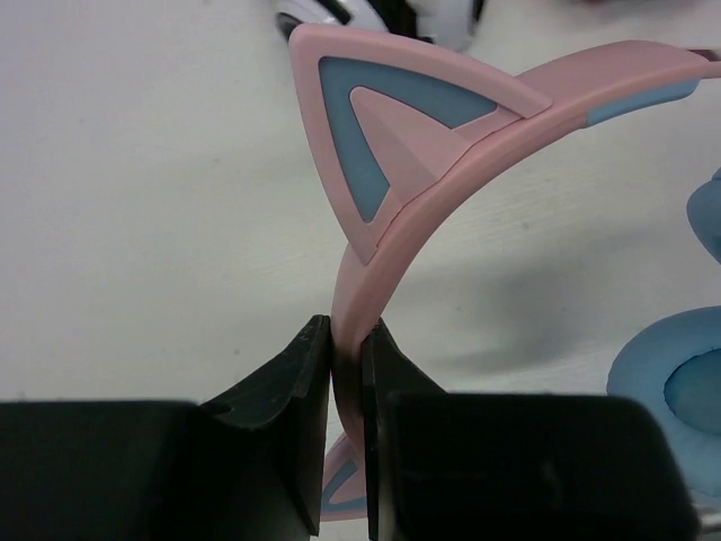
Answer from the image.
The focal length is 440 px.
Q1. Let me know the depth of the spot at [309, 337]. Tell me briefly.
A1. The spot at [309, 337] appears at a camera distance of 11.9 centimeters.

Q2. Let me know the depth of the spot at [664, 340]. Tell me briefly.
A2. The spot at [664, 340] appears at a camera distance of 18.0 centimeters.

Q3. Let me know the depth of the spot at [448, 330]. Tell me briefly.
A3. The spot at [448, 330] appears at a camera distance of 32.6 centimeters.

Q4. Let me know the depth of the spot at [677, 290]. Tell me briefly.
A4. The spot at [677, 290] appears at a camera distance of 31.0 centimeters.

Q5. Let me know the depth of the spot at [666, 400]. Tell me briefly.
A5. The spot at [666, 400] appears at a camera distance of 17.5 centimeters.

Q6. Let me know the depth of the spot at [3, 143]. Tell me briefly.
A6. The spot at [3, 143] appears at a camera distance of 36.7 centimeters.

